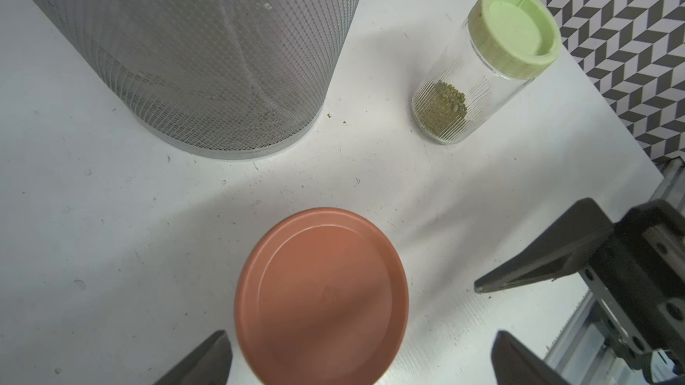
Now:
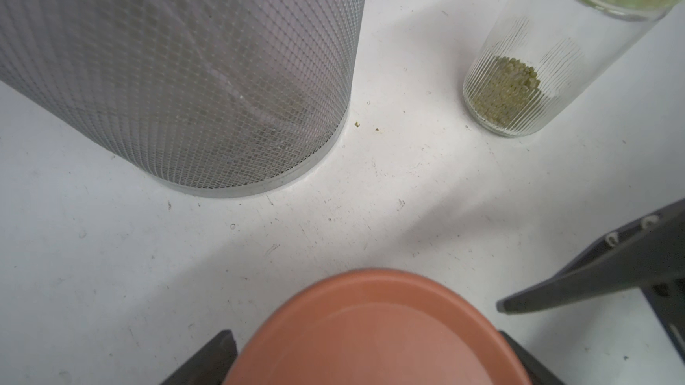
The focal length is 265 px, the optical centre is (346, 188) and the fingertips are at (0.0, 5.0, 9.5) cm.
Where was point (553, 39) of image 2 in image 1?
[477, 77]
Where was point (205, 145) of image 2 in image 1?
[224, 117]
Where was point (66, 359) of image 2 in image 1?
[80, 271]
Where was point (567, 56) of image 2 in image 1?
[482, 92]
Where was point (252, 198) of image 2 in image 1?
[240, 161]
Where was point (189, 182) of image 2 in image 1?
[195, 142]
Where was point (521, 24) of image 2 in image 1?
[456, 62]
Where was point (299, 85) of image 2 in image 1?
[298, 84]
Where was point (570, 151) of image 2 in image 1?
[480, 159]
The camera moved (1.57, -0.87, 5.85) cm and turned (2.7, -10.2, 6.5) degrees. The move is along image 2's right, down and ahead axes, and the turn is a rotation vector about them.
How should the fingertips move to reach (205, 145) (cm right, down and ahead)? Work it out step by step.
Same point in image 1: (224, 117)
Lens distortion: small
Without the rotation = (224, 117) rotated by (-2.7, 10.2, -6.5) degrees = (272, 145)
Parallax in x = 272 − 205 = 67 px
Pixels from centre = 272 − 346 = -74 px
Depth = (focal length × move right − pixels from centre × move ahead) ÷ parallax = (265 × 1.57 − (-74) × 5.85) ÷ 67 = (416.05 − (-432.9)) ÷ 67 = 848.95 ÷ 67 = 12.7 cm
Right of the camera = (x − centre x) × depth ÷ focal length = (205 − 346) × 12.7 ÷ 265 = -6.8 cm
Down from the camera = (y − centre y) × depth ÷ focal length = (145 − 188) × 12.7 ÷ 265 = -2.1 cm
From the fingertips = (right, down, depth) − fingertips = (-6.8, -2.1, 12.7) − (0.0, 5.0, 9.5) = (-6.8, -7.1, 3.2) cm
Between the fingers? no
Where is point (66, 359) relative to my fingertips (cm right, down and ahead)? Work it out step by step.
Same point in image 1: (80, 271)
Lens distortion: small
Without the rotation = (80, 271) rotated by (-2.7, 10.2, -6.5) degrees = (167, 296)
Parallax in x = 167 − 66 = 101 px
Pixels from centre = 167 − 346 = -179 px
Depth = (focal length × move right − pixels from centre × move ahead) ÷ parallax = (265 × 1.57 − (-179) × 5.85) ÷ 101 = (416.05 − (-1047.15)) ÷ 101 = 1463.2 ÷ 101 = 14.5 cm
Right of the camera ≈ -15.5 cm
Down from the camera ≈ 8.7 cm
From the fingertips = (right, down, depth) − fingertips = (-15.5, 8.7, 14.5) − (0.0, 5.0, 9.5) = (-15.5, 3.7, 5.0) cm
Between the fingers? no
